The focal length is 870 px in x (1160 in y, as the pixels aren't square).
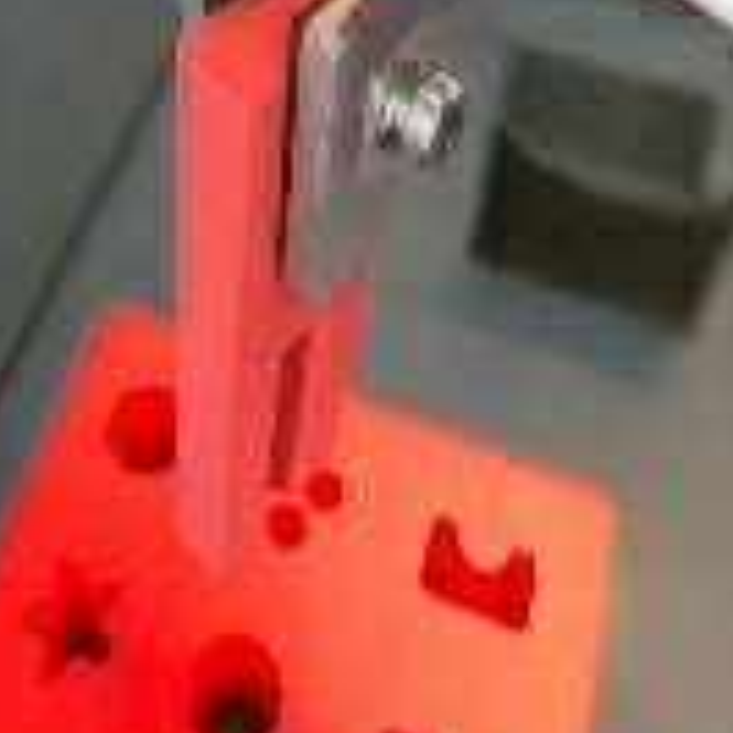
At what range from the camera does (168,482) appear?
0.350 metres

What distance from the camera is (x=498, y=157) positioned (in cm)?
44.7

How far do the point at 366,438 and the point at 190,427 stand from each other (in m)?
0.203

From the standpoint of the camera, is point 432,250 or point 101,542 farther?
point 432,250

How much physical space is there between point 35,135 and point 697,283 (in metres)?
0.349

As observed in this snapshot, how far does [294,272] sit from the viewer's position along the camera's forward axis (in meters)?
0.142

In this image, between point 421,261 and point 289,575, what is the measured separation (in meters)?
0.194

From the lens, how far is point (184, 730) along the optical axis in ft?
0.994

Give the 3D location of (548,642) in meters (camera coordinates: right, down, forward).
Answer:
(0.067, 0.077, 0.336)

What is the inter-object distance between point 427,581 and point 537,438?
98 millimetres

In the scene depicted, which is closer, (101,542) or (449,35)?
(101,542)

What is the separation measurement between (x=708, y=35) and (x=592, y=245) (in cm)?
21.2

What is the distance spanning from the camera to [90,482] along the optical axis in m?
0.344

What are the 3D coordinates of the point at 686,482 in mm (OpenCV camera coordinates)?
(150, 42, 438)

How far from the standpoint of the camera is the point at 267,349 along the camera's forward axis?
0.156 metres

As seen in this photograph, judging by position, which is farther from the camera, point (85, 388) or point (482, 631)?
point (85, 388)

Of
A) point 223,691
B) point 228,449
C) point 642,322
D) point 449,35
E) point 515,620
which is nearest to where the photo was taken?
point 228,449

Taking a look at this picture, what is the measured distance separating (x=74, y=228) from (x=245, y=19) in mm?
367

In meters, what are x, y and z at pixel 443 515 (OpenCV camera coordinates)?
(0.030, 0.045, 0.356)

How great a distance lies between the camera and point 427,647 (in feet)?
1.080

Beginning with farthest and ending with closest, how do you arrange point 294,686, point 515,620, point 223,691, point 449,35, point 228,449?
point 449,35
point 515,620
point 223,691
point 294,686
point 228,449

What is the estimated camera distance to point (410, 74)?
0.385ft

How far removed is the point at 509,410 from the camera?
0.447 m
